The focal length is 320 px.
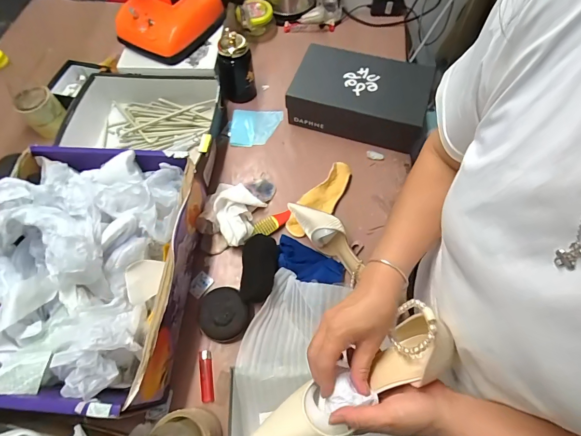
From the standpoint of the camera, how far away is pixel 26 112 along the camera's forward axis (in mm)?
718

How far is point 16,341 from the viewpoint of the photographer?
46.7 cm

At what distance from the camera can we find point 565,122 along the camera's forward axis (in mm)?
197

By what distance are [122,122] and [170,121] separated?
12.6 centimetres

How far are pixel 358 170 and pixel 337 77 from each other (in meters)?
0.212

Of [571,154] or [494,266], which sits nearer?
[571,154]

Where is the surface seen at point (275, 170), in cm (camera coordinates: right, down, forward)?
(-3.3, -10.7, 73.4)

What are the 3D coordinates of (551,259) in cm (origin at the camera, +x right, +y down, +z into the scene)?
(17.5, 2.8, 21.7)

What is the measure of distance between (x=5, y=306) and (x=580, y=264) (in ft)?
2.163

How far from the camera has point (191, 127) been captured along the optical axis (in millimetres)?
760

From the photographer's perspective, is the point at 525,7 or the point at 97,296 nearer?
the point at 525,7

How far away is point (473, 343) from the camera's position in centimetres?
30.0

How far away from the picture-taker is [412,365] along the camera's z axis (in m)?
0.354

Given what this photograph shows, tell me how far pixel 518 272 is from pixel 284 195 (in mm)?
521

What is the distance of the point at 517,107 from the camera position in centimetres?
23.0

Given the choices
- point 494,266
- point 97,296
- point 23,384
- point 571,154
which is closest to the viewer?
point 571,154

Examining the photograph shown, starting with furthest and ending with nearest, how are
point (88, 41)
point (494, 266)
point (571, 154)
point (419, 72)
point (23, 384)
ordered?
point (88, 41), point (419, 72), point (23, 384), point (494, 266), point (571, 154)

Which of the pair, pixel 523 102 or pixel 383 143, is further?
pixel 383 143

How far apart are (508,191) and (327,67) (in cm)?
59.6

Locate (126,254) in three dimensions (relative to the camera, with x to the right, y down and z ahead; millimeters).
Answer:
(-274, 62, 542)

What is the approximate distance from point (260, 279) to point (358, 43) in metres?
0.767

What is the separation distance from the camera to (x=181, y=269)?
1.818 feet

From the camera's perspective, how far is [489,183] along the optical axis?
0.812 feet
